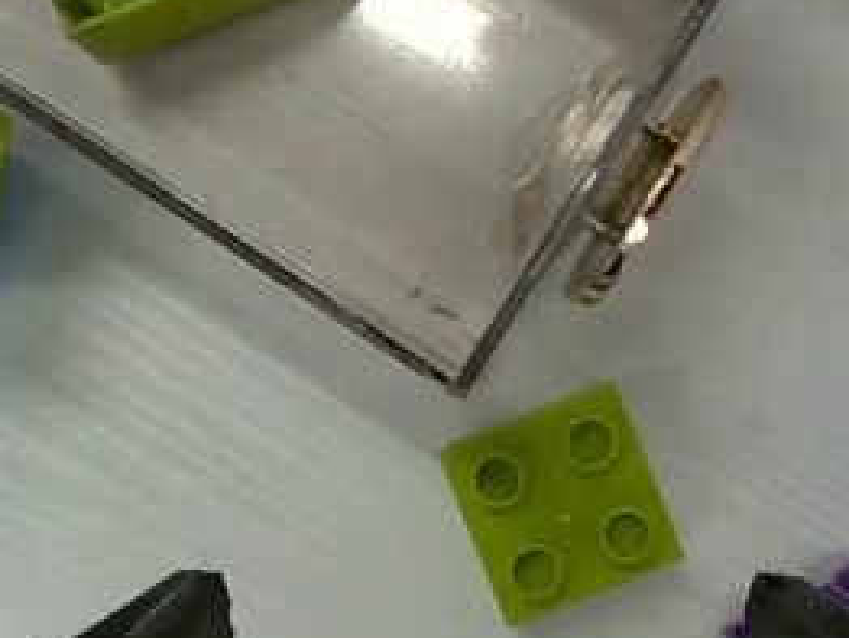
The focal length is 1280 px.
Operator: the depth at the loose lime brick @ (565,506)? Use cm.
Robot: 20.7 centimeters
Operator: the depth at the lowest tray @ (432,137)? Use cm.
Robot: 22.5 centimeters
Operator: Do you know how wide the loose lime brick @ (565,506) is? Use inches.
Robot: 1.2 inches
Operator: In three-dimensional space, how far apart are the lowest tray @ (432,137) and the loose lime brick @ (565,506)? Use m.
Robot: 0.070 meters
